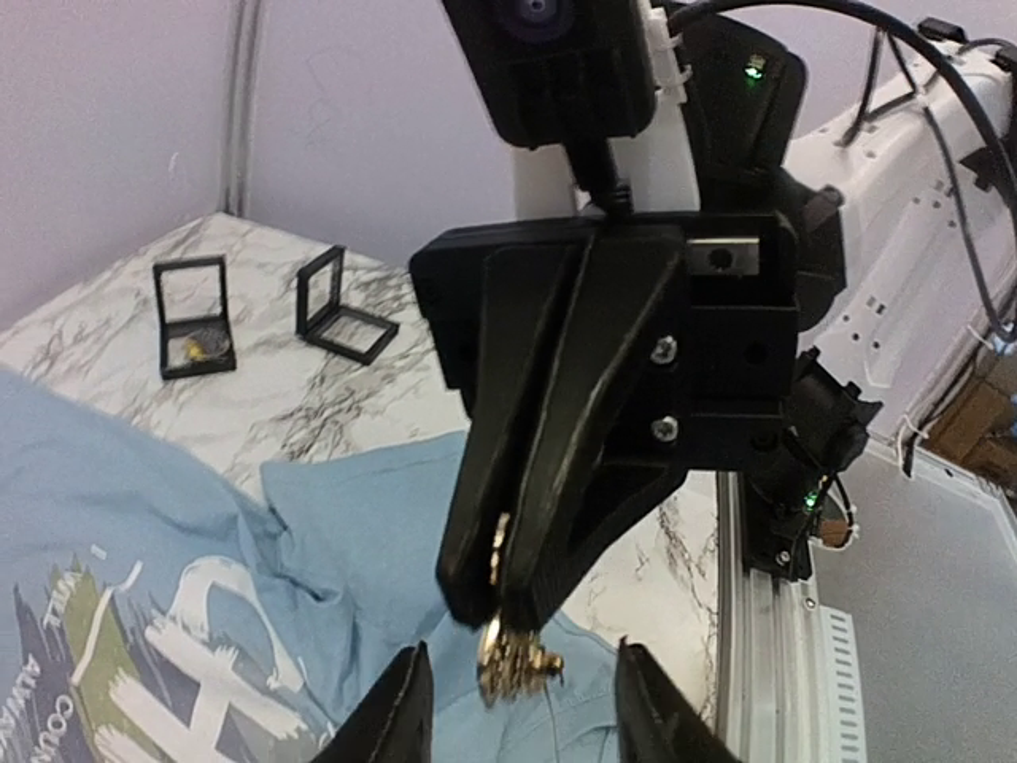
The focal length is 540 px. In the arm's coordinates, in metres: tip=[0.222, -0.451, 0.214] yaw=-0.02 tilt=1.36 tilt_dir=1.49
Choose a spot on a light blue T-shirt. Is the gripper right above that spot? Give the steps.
Light blue T-shirt: at (188, 623)
Spot straight below the gripper: (523, 670)
Error right in the image ≈ -0.145 m
Error up in the image ≈ 0.073 m
Image right, in the arm's axes = (cos(yaw), sin(yaw)) = (cos(-0.02), sin(-0.02)) = (1.000, -0.020)
Image up, in the arm's axes = (-sin(yaw), cos(yaw)) = (0.020, 1.000)
Move = error right · image right + error up · image up = -0.145 · (1.000, -0.020) + 0.073 · (0.020, 1.000) = (-0.144, 0.076) m
New position = tip + move = (0.222, -0.451) + (-0.144, 0.076) = (0.078, -0.375) m
Distance to move = √((-0.144)² + 0.076²) = 0.163 m
Lined up (within 0.02 m)? 0.163 ≥ 0.02, so no
